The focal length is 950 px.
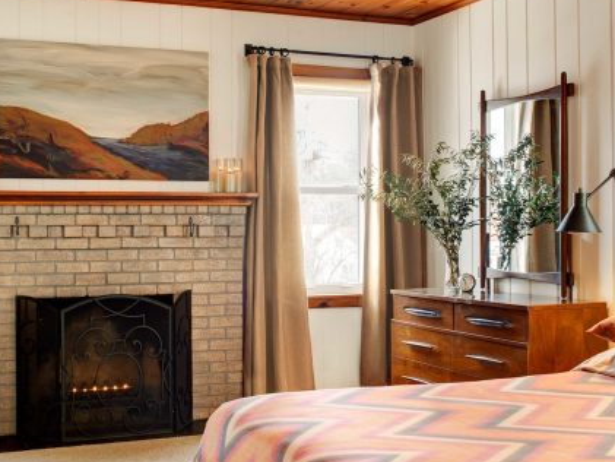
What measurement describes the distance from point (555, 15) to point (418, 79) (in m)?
1.37

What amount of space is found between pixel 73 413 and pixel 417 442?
322 cm

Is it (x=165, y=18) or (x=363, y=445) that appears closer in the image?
(x=363, y=445)

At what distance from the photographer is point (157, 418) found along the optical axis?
5356 millimetres

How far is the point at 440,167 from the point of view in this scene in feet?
19.4

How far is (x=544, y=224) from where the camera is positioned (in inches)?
196

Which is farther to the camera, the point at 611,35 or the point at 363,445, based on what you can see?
the point at 611,35

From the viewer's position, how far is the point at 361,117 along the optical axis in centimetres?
629

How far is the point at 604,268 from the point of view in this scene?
472 cm

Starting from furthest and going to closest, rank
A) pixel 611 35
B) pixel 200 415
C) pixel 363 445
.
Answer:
pixel 200 415 → pixel 611 35 → pixel 363 445

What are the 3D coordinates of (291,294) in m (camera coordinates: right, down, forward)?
(-0.10, 0.39, 5.84)

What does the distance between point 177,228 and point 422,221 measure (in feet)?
4.71

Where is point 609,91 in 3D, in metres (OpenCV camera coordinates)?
(1.48, -0.68, 4.67)

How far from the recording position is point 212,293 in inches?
222

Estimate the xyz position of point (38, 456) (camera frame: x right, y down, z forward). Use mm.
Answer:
(-1353, 1136, 4737)

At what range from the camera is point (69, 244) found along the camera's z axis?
5.33 metres

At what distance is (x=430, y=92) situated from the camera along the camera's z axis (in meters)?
6.21

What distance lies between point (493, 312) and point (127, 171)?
2.29 m

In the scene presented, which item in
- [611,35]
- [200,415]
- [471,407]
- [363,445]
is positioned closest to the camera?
[363,445]

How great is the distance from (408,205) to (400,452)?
329 centimetres

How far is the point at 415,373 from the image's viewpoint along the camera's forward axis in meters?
5.18

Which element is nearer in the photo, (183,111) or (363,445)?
(363,445)

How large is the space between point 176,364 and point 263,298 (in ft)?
2.23
